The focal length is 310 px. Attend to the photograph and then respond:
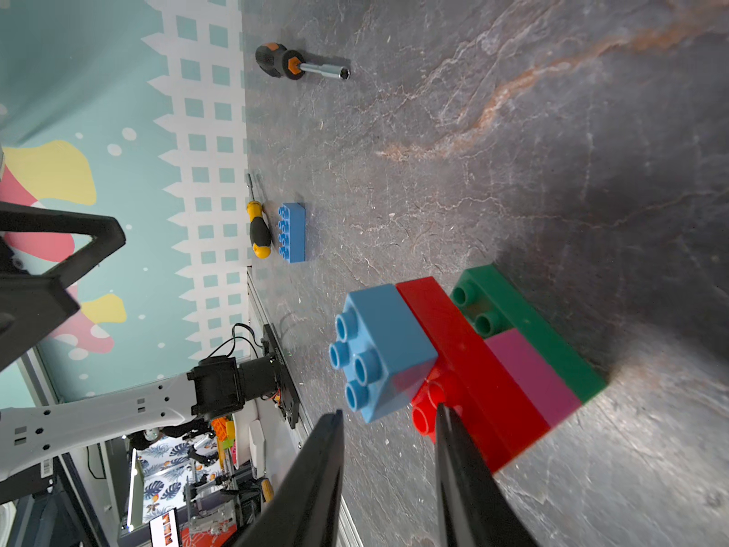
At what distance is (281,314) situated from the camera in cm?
55.6

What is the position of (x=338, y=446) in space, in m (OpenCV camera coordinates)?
(-0.007, 0.047, 0.091)

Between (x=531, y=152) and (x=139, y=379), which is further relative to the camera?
(x=139, y=379)

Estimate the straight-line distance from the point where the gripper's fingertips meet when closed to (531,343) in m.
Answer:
0.063

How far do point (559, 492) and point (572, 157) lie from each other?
0.133 metres

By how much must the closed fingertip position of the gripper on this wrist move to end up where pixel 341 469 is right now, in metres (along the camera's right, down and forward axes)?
(-0.014, 0.008, 0.000)

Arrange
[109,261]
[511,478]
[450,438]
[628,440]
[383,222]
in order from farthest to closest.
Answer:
[109,261]
[383,222]
[511,478]
[628,440]
[450,438]

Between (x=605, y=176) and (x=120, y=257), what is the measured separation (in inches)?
32.50

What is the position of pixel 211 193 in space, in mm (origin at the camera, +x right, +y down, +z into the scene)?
(-337, -166, 700)

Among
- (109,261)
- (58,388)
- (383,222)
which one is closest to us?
(383,222)

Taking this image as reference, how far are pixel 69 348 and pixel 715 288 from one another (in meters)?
0.985

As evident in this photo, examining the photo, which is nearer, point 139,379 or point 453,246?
point 453,246

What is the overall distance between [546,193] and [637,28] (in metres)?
0.053

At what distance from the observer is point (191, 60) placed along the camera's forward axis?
1.917ft

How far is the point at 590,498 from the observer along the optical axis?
0.120 m

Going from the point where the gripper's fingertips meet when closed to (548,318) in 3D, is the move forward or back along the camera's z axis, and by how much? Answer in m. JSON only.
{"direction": "forward", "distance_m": 0.029}

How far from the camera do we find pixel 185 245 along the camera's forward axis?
0.724 metres

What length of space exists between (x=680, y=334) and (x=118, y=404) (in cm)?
54.8

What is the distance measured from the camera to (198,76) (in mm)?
600

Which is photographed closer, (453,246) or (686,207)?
(686,207)

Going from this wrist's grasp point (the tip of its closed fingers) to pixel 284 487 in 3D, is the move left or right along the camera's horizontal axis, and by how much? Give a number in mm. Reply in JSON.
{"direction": "left", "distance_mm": 24}

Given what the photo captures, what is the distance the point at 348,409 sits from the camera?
0.332 meters

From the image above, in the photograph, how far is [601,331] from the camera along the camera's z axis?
10.8 centimetres

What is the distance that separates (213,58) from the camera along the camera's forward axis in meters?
0.597

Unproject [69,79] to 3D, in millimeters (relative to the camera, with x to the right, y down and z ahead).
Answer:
(-485, -299, 531)

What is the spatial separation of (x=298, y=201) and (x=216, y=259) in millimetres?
464

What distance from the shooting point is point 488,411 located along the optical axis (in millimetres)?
87
